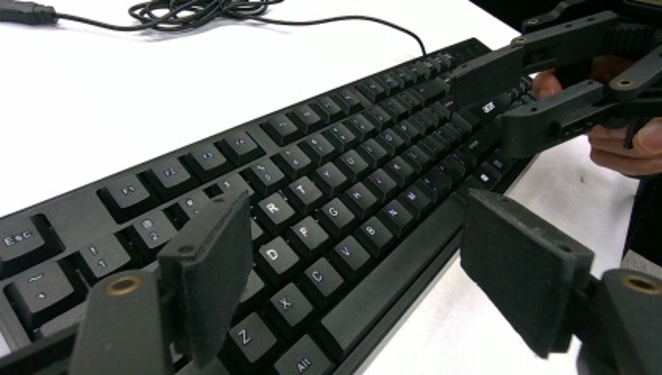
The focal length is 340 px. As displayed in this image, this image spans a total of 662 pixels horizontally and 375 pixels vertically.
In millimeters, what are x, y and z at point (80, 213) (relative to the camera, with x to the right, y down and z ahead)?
(-99, 10, 133)

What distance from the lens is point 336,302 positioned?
0.480 ft

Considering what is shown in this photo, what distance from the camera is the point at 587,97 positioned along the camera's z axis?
5.71 inches

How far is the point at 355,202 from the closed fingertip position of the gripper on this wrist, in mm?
62

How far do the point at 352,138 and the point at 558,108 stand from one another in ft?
0.340

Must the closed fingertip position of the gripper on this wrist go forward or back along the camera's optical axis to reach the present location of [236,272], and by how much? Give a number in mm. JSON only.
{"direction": "back", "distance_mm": 23}

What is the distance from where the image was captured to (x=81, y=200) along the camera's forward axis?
136mm

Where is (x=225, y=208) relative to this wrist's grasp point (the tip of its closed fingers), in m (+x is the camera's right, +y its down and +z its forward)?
(-0.037, -0.002, -0.026)

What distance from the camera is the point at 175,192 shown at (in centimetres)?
15.0

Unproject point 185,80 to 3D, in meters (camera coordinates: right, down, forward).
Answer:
(-0.097, -0.072, 0.225)

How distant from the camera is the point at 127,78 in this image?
0.211m

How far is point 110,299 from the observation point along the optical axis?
6.1 cm

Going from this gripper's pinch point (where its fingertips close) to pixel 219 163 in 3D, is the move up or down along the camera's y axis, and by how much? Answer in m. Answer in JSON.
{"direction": "up", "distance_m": 0.019}

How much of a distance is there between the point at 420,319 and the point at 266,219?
9.1 centimetres

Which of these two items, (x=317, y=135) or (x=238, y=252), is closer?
(x=238, y=252)

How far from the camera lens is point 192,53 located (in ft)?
0.803

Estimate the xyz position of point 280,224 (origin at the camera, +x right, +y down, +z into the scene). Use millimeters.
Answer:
(-23, 17, 155)

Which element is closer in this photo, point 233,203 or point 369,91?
point 233,203

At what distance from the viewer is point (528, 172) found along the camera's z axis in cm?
27.6

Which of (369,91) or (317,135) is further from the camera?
(369,91)

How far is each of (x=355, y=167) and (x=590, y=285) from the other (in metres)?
0.133

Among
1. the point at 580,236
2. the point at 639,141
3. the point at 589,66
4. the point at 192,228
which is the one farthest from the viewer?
the point at 580,236

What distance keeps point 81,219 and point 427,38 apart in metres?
0.362

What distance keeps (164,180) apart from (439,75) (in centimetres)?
23.4

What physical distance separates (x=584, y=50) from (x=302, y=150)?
0.165 meters

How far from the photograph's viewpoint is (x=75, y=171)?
16.3cm

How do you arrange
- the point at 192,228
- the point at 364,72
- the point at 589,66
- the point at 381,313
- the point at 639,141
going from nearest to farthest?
the point at 192,228 < the point at 381,313 < the point at 639,141 < the point at 589,66 < the point at 364,72
